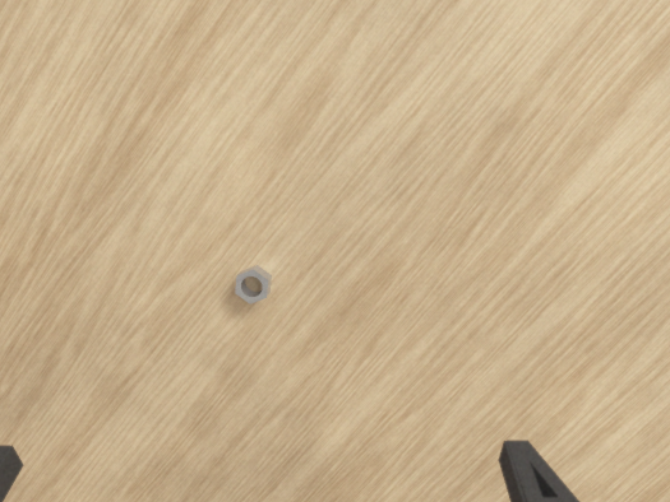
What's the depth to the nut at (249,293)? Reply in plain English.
Roughly 206 mm from the viewpoint.
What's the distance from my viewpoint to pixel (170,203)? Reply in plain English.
It's about 204 mm away.
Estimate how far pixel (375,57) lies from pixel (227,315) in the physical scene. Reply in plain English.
About 119 mm.
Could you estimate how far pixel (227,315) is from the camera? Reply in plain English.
It's 214 mm away.
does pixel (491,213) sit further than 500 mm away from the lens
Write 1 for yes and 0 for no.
0
